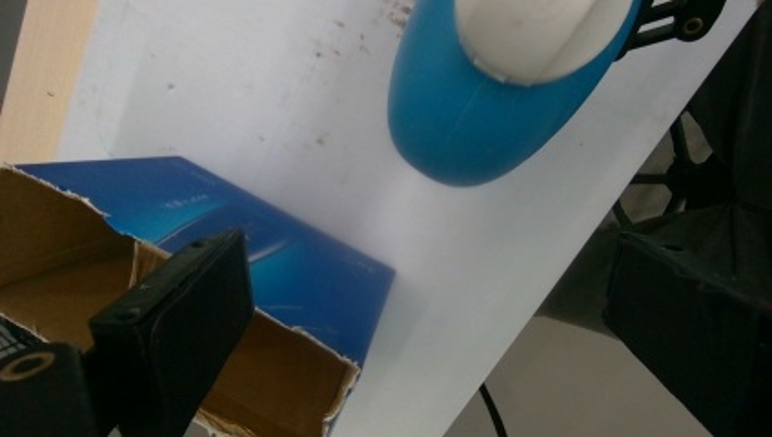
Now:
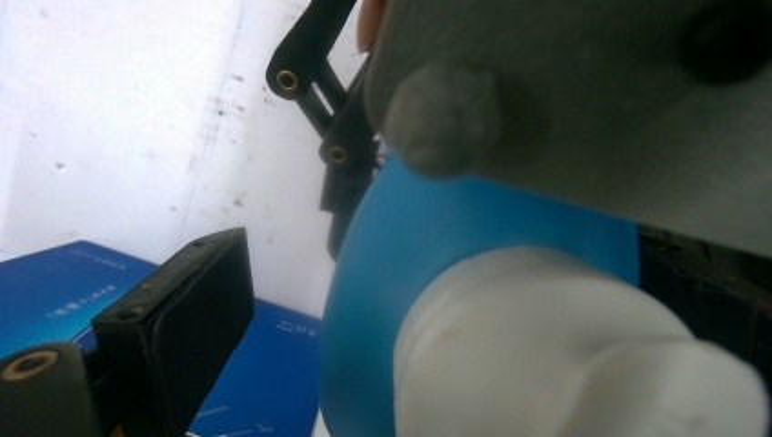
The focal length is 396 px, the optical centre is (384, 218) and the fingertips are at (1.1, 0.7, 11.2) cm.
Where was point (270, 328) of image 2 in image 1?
[335, 259]
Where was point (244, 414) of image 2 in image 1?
[315, 313]
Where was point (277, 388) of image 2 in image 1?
[341, 304]
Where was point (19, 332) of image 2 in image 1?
[136, 215]
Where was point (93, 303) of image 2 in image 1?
[192, 205]
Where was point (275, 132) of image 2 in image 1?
[365, 79]
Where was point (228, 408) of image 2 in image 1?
[301, 308]
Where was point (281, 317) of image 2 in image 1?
[345, 252]
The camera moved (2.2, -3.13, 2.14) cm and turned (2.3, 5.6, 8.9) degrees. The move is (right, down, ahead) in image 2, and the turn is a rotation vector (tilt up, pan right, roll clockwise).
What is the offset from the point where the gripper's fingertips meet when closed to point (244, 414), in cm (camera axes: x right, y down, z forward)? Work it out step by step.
Same point in image 1: (315, 313)
Lens distortion: small
Corrected for the turn = (315, 313) rotated by (-2.3, -5.6, -8.9) degrees = (291, 345)
Parallax in y = 345 - 414 = -69 px
Pixels from centre = 345 - 218 = 127 px
Depth = (focal length · move down - pixels from centre · move ahead) / parallax = (396 · (-3.13) - 127 · 2.14) / (-69) = (-1239.48 - 271.78) / (-69) = -1511.26 / (-69) = 21.9 cm
Right of the camera ≈ -7.8 cm
Down from the camera ≈ 11.0 cm
Offset = (right, down, depth) - fingertips = (-7.8, 11.0, 21.9) - (1.1, 0.7, 11.2) = (-8.9, 10.3, 10.7) cm
Would closing now pinch that exact spot? no
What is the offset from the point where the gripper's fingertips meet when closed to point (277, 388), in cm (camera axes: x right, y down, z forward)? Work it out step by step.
Same point in image 1: (341, 304)
Lens distortion: small
Corrected for the turn = (341, 304) rotated by (-2.3, -5.6, -8.9) degrees = (316, 331)
Parallax in y = 331 - 388 = -57 px
Pixels from centre = 331 - 218 = 113 px
Depth = (focal length · move down - pixels from centre · move ahead) / parallax = (396 · (-3.13) - 113 · 2.14) / (-57) = (-1239.48 - 241.82) / (-57) = -1481.3 / (-57) = 26.0 cm
Right of the camera ≈ -7.1 cm
Down from the camera ≈ 11.3 cm
Offset = (right, down, depth) - fingertips = (-7.1, 11.3, 26.0) - (1.1, 0.7, 11.2) = (-8.2, 10.6, 14.8) cm
Would closing now pinch that exact spot? no
